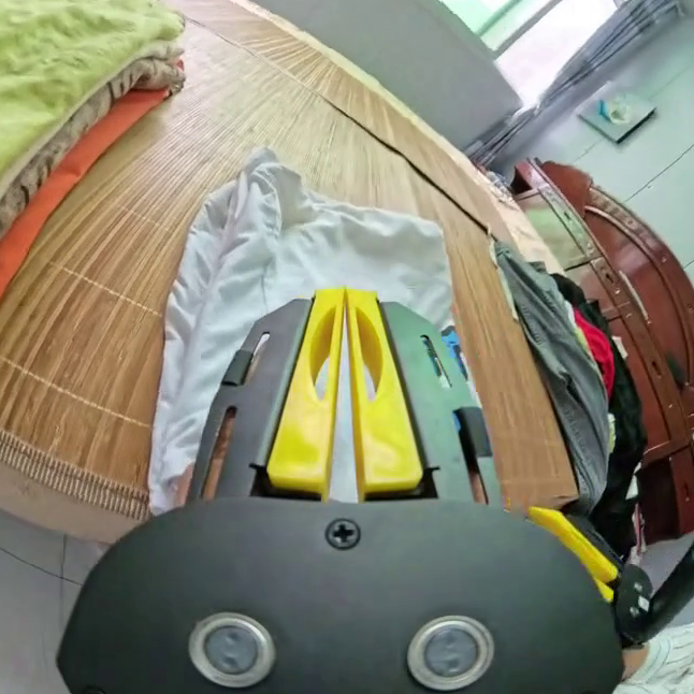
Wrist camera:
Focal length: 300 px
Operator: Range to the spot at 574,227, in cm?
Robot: 171.7 centimetres
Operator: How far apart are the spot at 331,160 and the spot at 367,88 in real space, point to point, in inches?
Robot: 45.4 inches
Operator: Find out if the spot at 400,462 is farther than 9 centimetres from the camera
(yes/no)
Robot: no
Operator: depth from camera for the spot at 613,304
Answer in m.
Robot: 1.396 metres
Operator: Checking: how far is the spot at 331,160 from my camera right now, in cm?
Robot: 54.7 centimetres
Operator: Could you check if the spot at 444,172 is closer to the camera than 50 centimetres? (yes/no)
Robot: no
